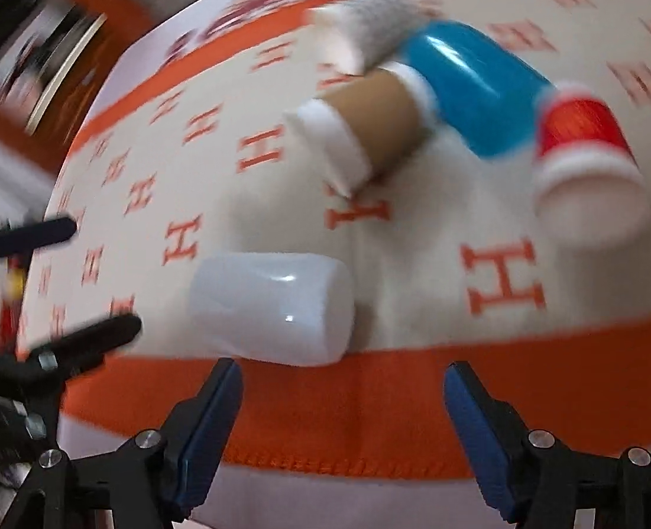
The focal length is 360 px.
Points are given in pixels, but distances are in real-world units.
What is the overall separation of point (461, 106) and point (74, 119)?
1.642 m

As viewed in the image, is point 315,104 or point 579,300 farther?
point 315,104

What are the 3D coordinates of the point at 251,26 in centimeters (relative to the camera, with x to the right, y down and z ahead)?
(-10.9, -34.2, 43.4)

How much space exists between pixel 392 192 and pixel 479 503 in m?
0.209

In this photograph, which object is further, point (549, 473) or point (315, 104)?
point (315, 104)

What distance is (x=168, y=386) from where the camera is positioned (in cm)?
27.3

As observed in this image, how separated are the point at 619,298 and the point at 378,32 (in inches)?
10.65

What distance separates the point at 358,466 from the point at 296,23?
0.473 meters

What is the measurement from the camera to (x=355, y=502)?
7.42 inches

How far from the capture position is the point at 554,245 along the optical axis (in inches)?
7.51

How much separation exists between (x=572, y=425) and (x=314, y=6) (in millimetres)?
516

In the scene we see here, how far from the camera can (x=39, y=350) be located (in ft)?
0.340

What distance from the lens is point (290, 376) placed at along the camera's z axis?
0.766 ft

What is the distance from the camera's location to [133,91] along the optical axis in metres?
0.533

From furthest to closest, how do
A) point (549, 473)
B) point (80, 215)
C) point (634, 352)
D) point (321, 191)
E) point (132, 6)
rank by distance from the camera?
point (132, 6) > point (80, 215) > point (321, 191) > point (634, 352) > point (549, 473)

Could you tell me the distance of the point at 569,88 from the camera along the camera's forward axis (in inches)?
6.48

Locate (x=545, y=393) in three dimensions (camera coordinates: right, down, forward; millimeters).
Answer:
(122, 71, 167)

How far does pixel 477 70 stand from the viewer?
188 mm

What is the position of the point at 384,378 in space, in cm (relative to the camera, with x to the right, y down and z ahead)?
(3.5, 6.8, 20.8)

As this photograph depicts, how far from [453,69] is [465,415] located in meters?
0.204

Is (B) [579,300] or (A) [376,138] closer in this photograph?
(B) [579,300]

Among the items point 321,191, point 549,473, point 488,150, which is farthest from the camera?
point 321,191

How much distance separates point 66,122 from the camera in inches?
46.06
